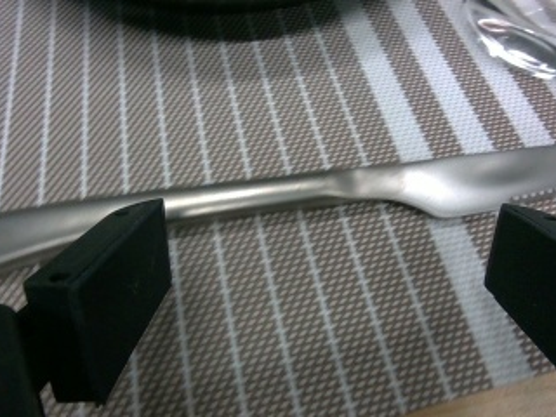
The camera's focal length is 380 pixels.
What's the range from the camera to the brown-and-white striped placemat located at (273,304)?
4.2 inches

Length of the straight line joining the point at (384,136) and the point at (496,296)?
2.5 inches

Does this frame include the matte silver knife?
yes

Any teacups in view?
no

